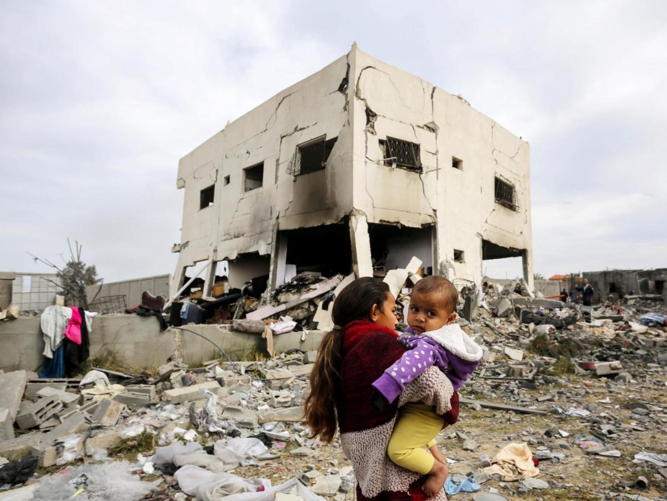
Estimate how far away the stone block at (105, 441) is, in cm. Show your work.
Endpoints: (85, 448), (121, 434)
Actual span ≈ 38.0 cm
Span in the image = sqrt((121 - 85)^2 + (448 - 434)^2) = 39 px
Focal length ≈ 410 px
Distance = focal length * actual span / span in the image = 410 * 38.0 / 39 = 399.5 cm
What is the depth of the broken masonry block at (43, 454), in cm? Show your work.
Endpoints: (31, 452), (58, 452)
Actual span ≈ 24.9 cm
Span in the image = 58 - 31 = 27 px
Distance = focal length * actual span / span in the image = 410 * 24.9 / 27 = 378.1 cm
